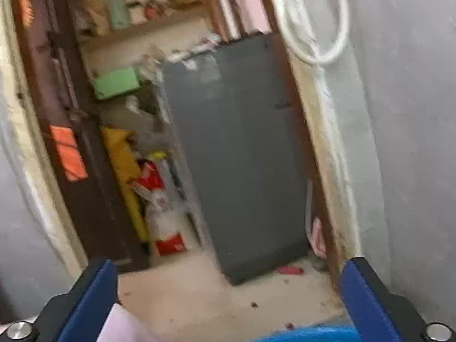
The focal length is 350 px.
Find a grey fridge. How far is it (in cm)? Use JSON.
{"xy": [222, 100], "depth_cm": 114.6}
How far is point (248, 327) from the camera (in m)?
1.017
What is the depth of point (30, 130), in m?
0.737
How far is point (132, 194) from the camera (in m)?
1.702
